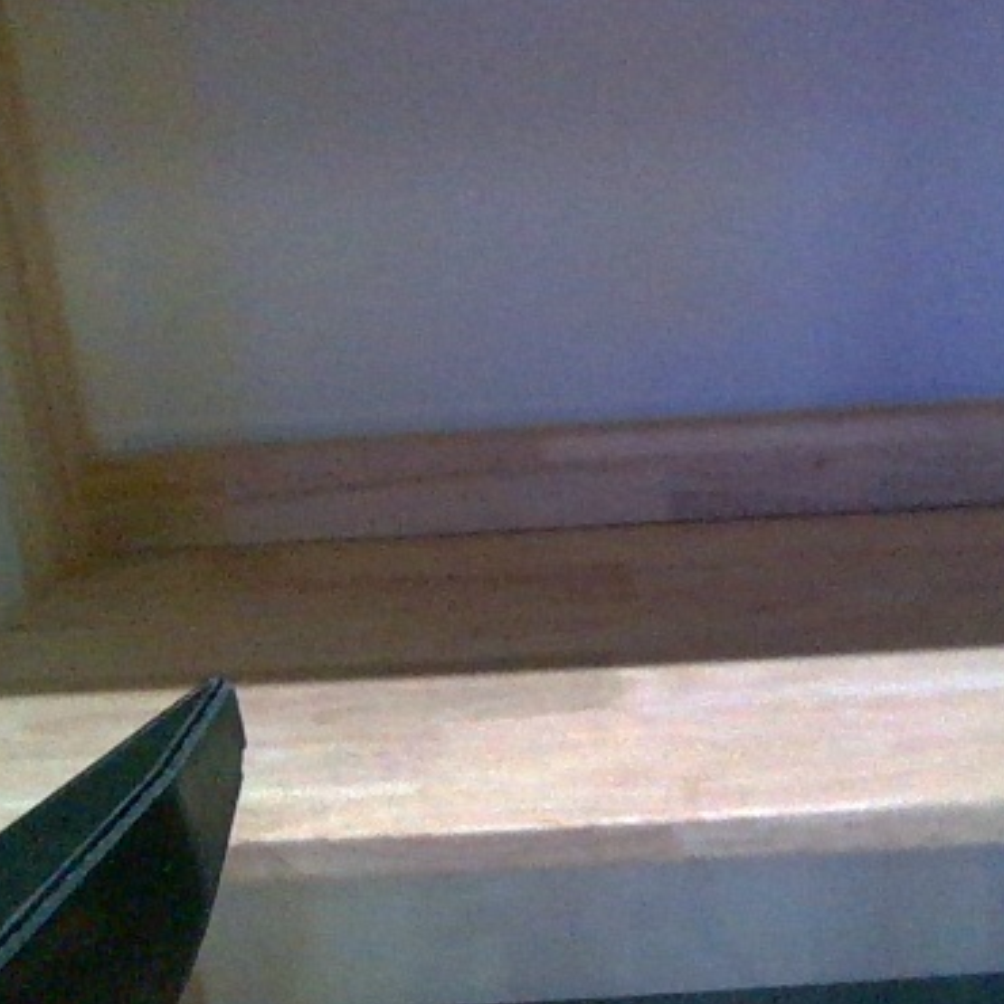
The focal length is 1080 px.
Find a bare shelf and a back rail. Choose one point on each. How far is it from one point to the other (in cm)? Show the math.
Bare shelf: at (636, 758), depth ≈ 39.3 cm
Back rail: at (609, 473), depth ≈ 61.7 cm
Gap across the image ≈ 10.6 cm
Depth gap = 61.7 − 39.3 = 22.4 cm
Straight-line distance = √(gap across the image² + depth gap²) = √(10.6² + 22.4²) = 24.8 cm
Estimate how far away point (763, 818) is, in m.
0.356
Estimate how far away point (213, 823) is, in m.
0.096
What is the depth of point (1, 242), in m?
0.546
